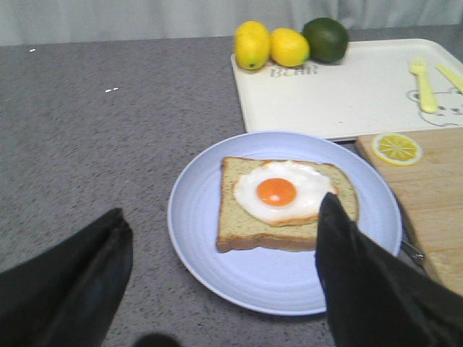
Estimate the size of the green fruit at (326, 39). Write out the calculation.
Physical size ≈ 7.6 cm
Edge pixels: (319, 18), (335, 61)
Apparent size = √((335 - 319)² + (61 - 18)²) = 46 px
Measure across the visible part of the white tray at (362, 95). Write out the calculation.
Physical size ≈ 33.6 cm
Edge pixels: (241, 102), (447, 80)
Apparent size = √((447 - 241)² + (102 - 80)²) = 207 px
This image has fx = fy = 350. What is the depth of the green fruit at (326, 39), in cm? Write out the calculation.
Distance = focal length · physical size / apparent size = 350 · 7.6 / 46 = 57.8 cm
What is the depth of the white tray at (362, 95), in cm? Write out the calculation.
Distance = focal length · physical size / apparent size = 350 · 33.6 / 207 = 56.8 cm
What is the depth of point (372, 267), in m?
0.082
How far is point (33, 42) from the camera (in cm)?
68.2
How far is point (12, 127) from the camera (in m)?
0.500
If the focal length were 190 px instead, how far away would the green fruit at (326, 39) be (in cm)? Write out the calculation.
Distance = focal length · physical size / apparent size = 190 · 7.6 / 46 = 31.4 cm
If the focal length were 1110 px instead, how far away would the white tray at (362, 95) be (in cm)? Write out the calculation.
Distance = focal length · physical size / apparent size = 1110 · 33.6 / 207 = 180.2 cm
